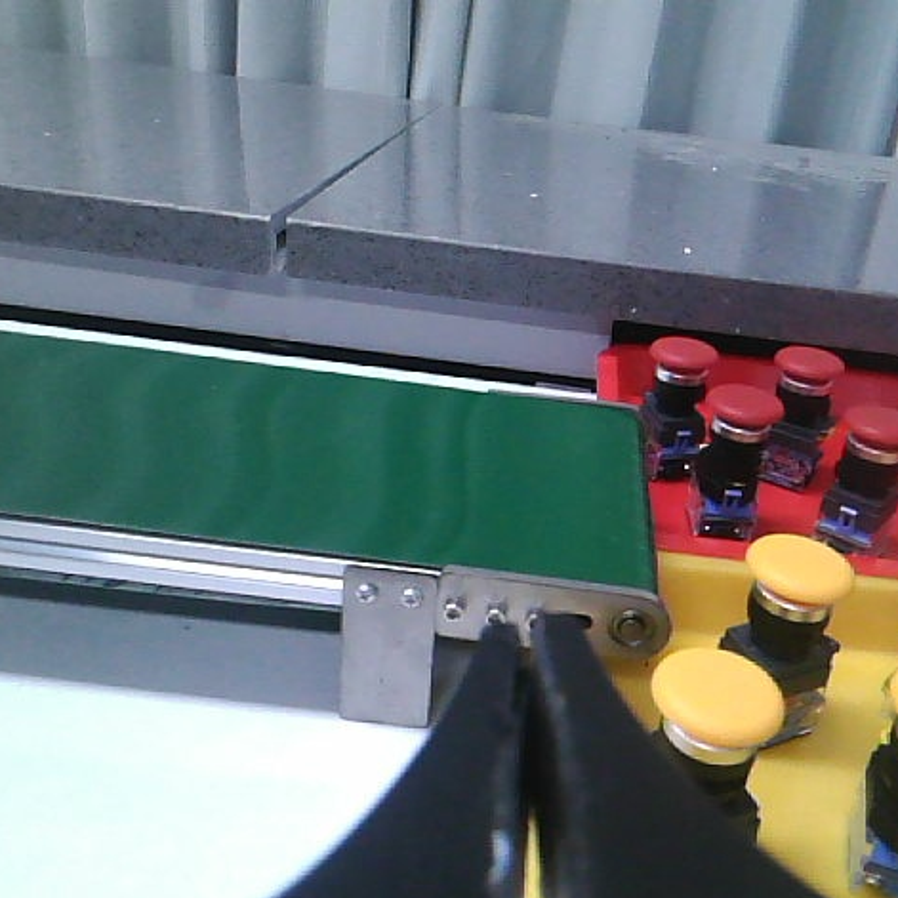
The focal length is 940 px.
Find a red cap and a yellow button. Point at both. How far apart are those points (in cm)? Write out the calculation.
Red cap: at (679, 353), depth ≈ 51.0 cm
Yellow button: at (710, 691), depth ≈ 27.2 cm
Difference in the image plane ≈ 12.2 cm
Depth difference = 51.0 - 27.2 = 23.8 cm
Total distance = √(difference in the image plane² + depth difference²) = √(12.2² + 23.8²) = 26.7 cm
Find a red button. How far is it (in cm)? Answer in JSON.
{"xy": [883, 428], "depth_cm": 44.4}
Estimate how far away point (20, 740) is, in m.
0.33
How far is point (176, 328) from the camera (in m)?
0.66
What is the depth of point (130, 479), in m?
0.35
